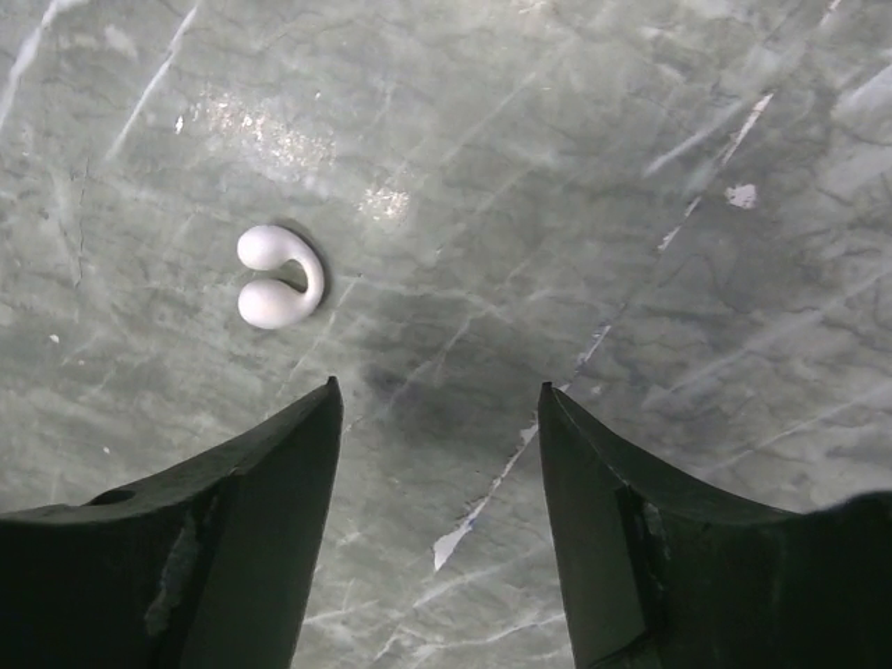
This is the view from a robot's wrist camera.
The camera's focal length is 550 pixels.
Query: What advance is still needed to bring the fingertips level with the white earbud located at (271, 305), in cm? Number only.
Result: 1.9
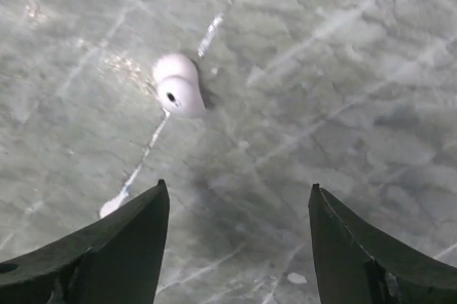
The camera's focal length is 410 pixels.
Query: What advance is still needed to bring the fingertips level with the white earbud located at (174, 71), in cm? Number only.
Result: 3.3
